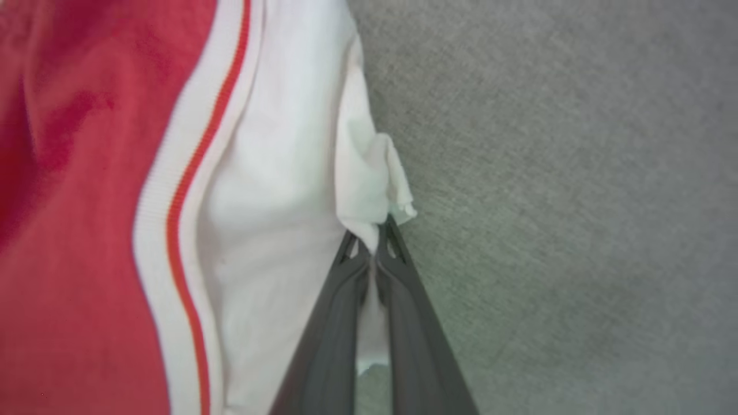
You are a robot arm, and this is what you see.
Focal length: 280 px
Distance of the point at x=516, y=93 from camera < 2 inches? Reply YES or NO. NO
Give me the depth of the point at x=637, y=253. [inches] 4.1
does the point at x=418, y=195 sit further than 8.3 inches away from the lens
Reply YES or NO. NO
Is the point at x=560, y=340 out past 7.1 inches from the camera? Reply YES or NO. NO
Based on this photo, what's the distance between the point at x=319, y=37 and the point at x=418, y=195 in inches? 2.1
